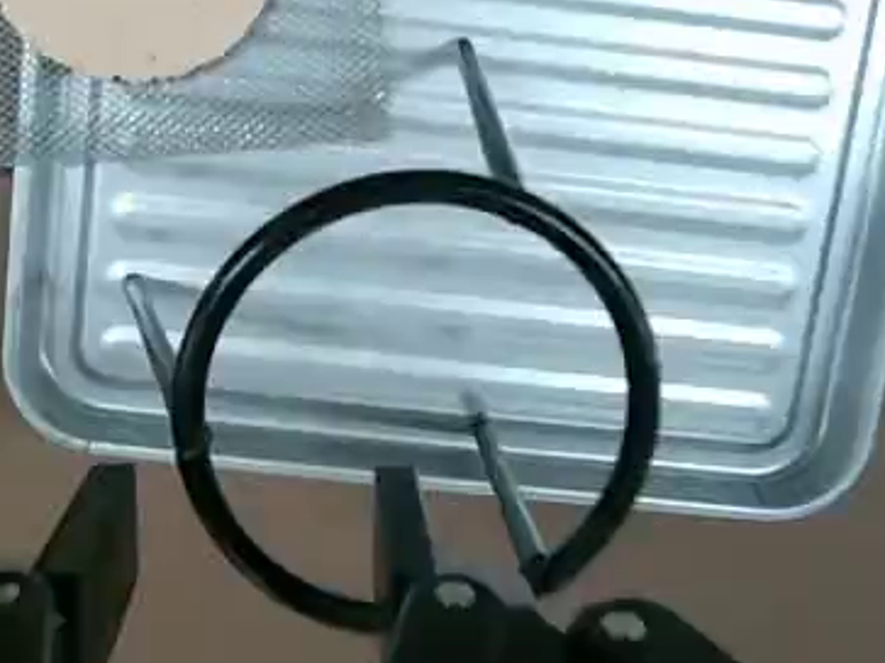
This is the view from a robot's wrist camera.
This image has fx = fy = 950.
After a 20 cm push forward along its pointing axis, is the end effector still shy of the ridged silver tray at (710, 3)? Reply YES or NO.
NO
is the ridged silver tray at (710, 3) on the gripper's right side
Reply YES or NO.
YES
